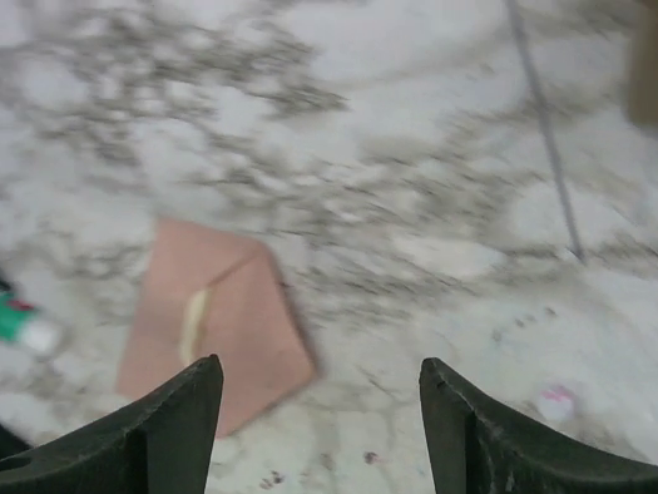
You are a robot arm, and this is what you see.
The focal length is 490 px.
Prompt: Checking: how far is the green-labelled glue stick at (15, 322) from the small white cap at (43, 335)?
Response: 0.012 m

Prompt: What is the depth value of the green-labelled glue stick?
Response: 0.200 m

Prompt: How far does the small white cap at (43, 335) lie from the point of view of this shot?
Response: 0.202 m

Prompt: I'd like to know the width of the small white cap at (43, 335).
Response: 0.017 m

